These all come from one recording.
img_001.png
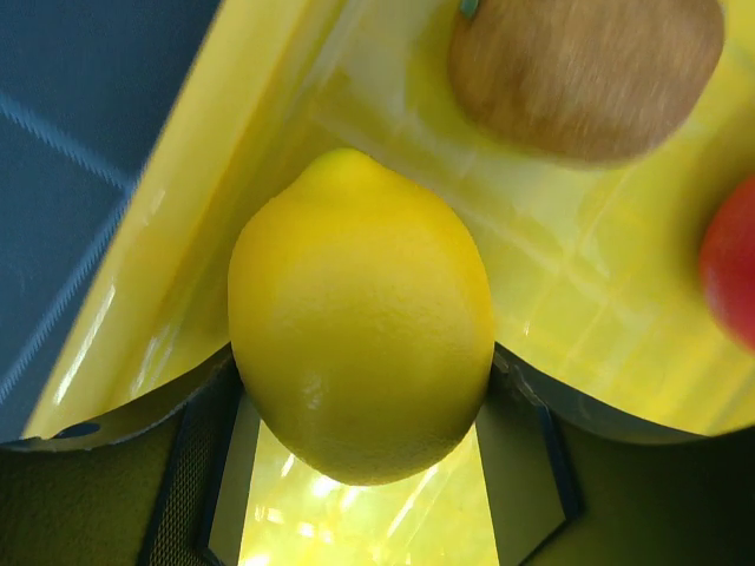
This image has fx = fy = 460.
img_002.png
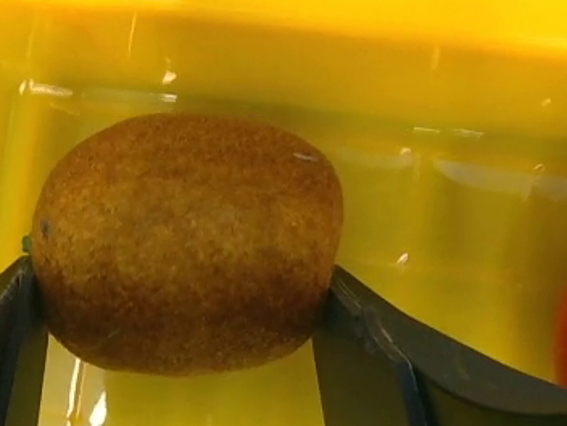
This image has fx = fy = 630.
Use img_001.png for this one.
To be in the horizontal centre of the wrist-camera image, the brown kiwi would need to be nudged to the left.
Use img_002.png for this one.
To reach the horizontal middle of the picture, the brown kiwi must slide right.
